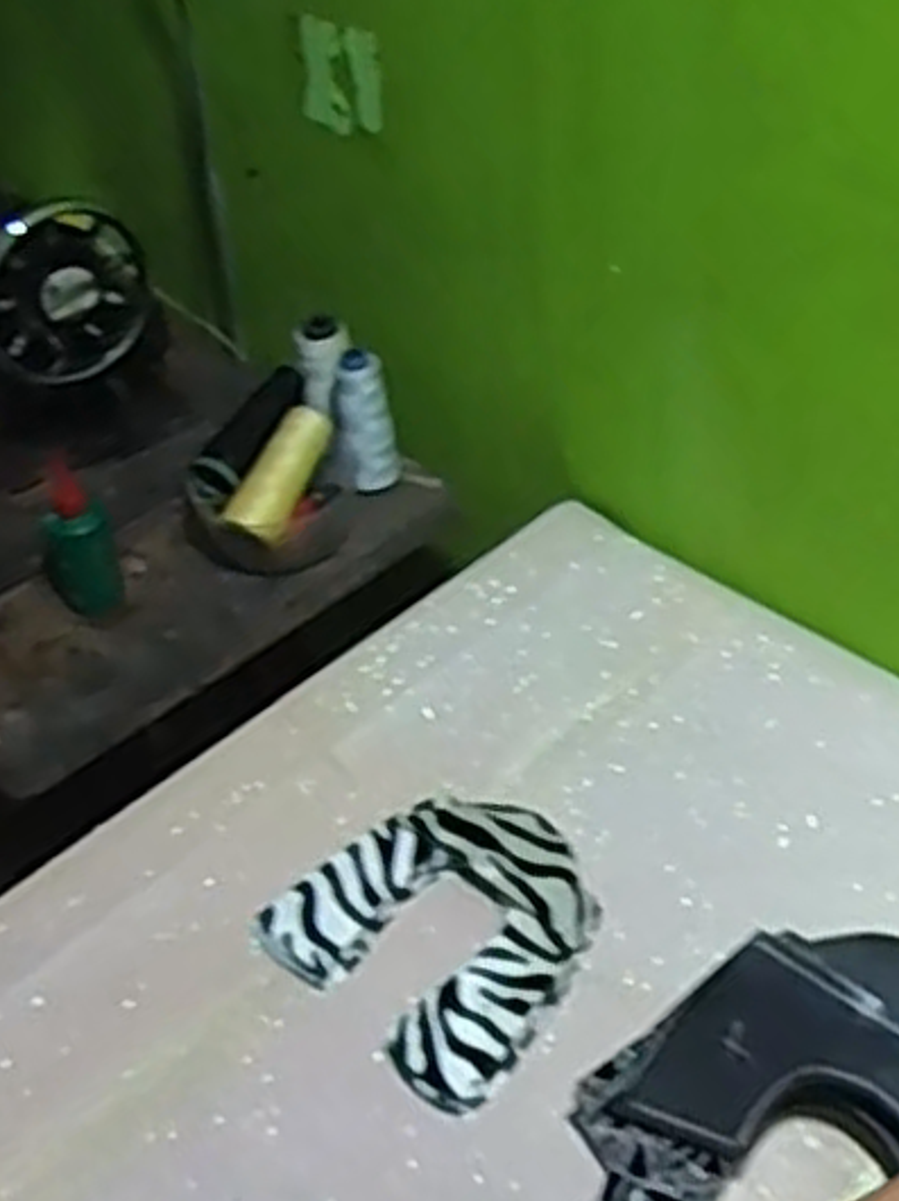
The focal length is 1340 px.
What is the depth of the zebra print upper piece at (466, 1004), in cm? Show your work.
Endpoints: (298, 880), (507, 1078)
Physical size ≈ 15.3 cm
Apparent size = √((507 − 298)² + (1078 − 880)²) = 288 px
Distance = focal length × physical size / apparent size = 1340 × 15.3 / 288 = 71.2 cm
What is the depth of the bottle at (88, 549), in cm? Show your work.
Endpoints: (58, 457), (94, 621)
Physical size ≈ 11.9 cm
Apparent size = √((94 − 58)² + (621 − 457)²) = 168 px
Distance = focal length × physical size / apparent size = 1340 × 11.9 / 168 = 94.9 cm
